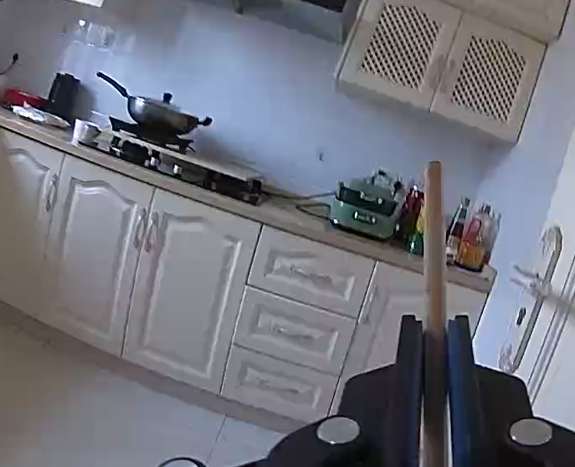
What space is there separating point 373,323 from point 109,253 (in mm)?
865

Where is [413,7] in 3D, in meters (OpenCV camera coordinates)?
(0.401, -0.778, 1.628)

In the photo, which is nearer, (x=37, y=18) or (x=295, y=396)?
(x=295, y=396)

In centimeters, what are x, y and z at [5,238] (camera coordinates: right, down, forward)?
(-100.8, 3.4, 163.2)

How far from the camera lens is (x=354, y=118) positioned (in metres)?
1.914

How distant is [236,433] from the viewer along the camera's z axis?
61.51 inches

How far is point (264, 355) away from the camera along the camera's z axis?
162.3cm

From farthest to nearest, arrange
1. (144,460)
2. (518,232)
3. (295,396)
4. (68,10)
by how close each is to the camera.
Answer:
1. (68,10)
2. (295,396)
3. (518,232)
4. (144,460)

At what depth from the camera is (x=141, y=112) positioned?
172.2cm

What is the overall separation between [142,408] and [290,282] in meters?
0.623

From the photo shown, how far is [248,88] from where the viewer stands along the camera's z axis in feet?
6.320

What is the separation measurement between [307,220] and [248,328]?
38.7 cm

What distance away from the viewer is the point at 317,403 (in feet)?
5.385

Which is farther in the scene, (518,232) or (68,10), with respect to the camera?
(68,10)

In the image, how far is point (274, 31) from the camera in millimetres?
1886

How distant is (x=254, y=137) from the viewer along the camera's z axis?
6.403 ft

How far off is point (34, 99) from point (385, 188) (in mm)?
1446

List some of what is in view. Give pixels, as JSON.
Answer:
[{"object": "upright chopstick", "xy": [433, 271]}]
